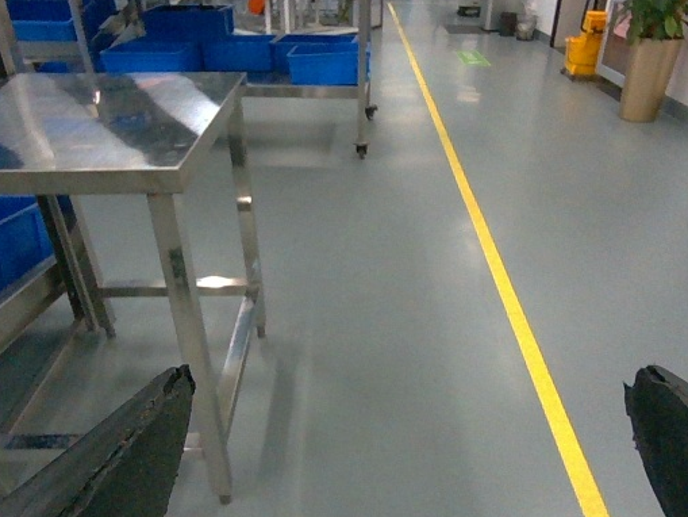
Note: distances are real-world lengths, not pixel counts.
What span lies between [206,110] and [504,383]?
1050 millimetres

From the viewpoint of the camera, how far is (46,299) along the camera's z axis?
1519mm

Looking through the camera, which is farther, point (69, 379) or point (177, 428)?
point (69, 379)

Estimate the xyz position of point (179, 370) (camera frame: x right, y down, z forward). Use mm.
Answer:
(-30, 21, 100)

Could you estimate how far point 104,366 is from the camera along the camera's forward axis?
1573 millimetres

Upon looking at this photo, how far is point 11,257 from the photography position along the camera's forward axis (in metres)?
1.464

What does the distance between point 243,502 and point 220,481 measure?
9.0cm

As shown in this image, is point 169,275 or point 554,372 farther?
point 554,372

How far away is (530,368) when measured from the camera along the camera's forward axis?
154.2 cm

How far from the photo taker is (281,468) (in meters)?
1.257

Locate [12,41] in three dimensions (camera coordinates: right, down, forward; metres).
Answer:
(-0.768, -0.504, 1.277)

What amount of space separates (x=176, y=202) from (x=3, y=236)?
89.6cm

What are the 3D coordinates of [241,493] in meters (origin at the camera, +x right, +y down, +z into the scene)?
(-0.227, 0.520, 1.204)

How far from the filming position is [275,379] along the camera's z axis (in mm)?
1511

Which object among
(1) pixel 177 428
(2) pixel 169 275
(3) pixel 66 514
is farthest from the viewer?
(2) pixel 169 275

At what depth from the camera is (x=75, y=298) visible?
5.258 feet

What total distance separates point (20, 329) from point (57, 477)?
1.554 meters

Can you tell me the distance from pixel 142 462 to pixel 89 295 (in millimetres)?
1651

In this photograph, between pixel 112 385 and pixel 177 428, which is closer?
pixel 177 428

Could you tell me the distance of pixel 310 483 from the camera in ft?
4.010

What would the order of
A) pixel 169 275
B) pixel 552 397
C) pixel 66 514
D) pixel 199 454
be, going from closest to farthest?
pixel 66 514 < pixel 169 275 < pixel 199 454 < pixel 552 397

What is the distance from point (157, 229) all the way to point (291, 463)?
0.712 metres

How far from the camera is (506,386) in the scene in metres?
1.482
